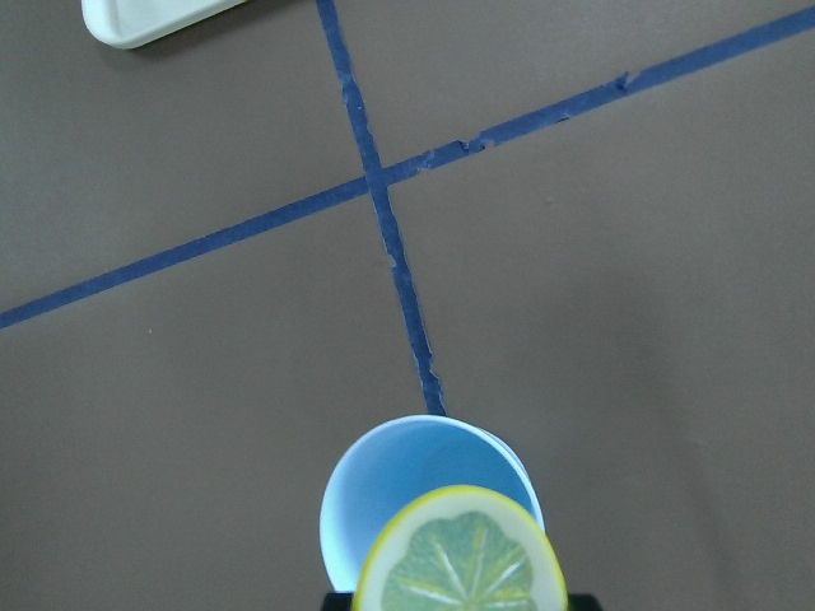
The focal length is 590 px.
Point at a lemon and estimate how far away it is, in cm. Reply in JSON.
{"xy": [462, 550], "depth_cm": 12.9}
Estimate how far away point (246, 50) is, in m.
0.34
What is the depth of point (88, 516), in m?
0.33
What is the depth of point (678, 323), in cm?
26.1
